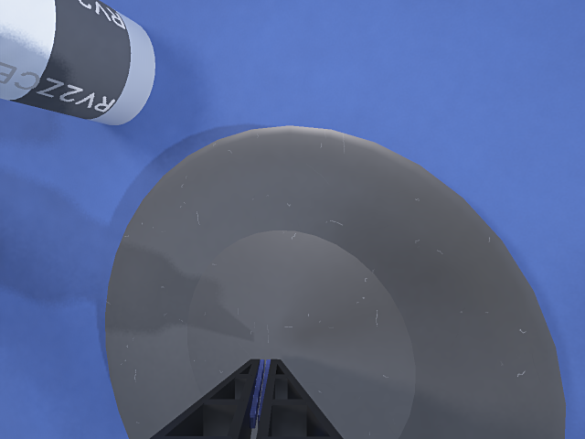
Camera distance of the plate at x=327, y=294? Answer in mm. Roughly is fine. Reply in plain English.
The camera sees the plate at x=327, y=294 at a depth of 135 mm.
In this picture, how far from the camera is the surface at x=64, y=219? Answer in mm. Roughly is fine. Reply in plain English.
The range from the camera to the surface at x=64, y=219 is 206 mm.
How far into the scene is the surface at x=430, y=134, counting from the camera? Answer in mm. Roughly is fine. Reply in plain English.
Along the camera's viewing axis, the surface at x=430, y=134 is 121 mm out.
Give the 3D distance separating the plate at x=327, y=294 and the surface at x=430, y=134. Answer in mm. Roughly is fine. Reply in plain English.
distance from the plate at x=327, y=294 to the surface at x=430, y=134 is roughly 72 mm
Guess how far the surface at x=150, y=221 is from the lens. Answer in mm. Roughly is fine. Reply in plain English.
The surface at x=150, y=221 sits 156 mm from the camera.
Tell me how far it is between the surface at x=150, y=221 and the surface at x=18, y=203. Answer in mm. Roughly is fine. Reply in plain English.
The vector from the surface at x=150, y=221 to the surface at x=18, y=203 has a length of 137 mm.
